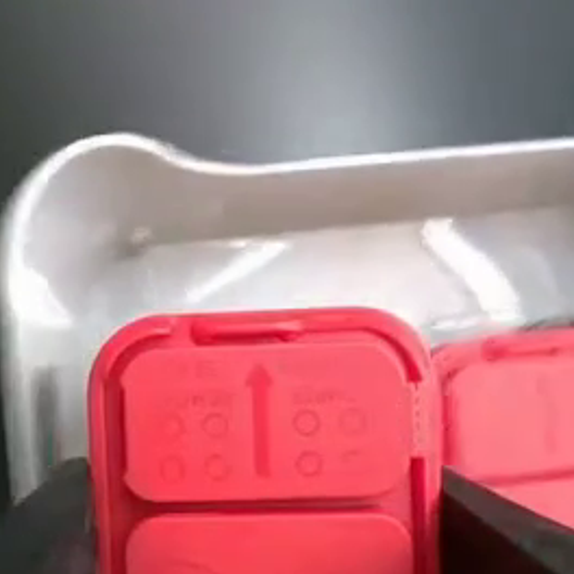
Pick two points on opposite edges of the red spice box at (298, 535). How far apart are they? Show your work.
Physical size: about 4.3 cm
Endpoints: (96, 539), (435, 533)
Apparent size = sqrt((435 - 96)^2 + (539 - 533)^2) = 339 px
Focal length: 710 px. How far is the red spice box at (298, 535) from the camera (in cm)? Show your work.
Distance = focal length * physical size / apparent size = 710 * 4.3 / 339 = 9.0 cm
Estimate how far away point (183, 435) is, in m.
0.088
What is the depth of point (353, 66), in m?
0.207
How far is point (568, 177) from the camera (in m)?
0.181
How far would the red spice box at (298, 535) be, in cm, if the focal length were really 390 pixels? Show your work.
Distance = focal length * physical size / apparent size = 390 * 4.3 / 339 = 4.9 cm
